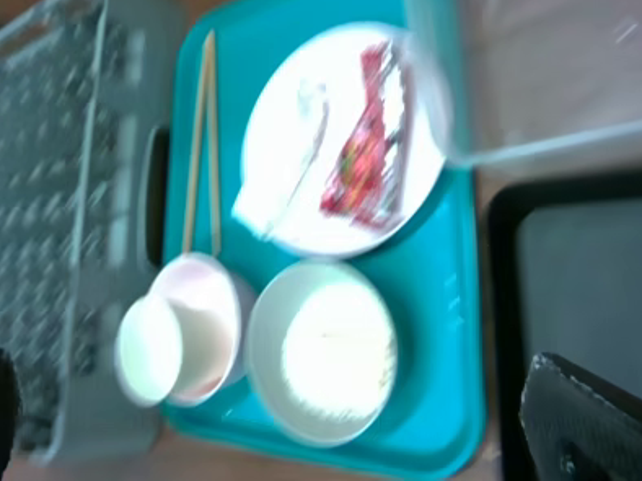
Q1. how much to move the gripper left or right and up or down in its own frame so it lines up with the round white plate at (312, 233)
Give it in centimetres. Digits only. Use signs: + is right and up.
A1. 3.2, -14.0

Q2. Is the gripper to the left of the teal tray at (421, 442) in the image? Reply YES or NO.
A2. YES

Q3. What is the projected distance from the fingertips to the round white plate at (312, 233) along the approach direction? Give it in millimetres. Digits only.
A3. 298

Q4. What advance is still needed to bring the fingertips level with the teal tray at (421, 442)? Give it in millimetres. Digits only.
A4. 176

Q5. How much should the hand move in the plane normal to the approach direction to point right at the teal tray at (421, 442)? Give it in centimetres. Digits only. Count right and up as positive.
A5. 10.0, -22.9

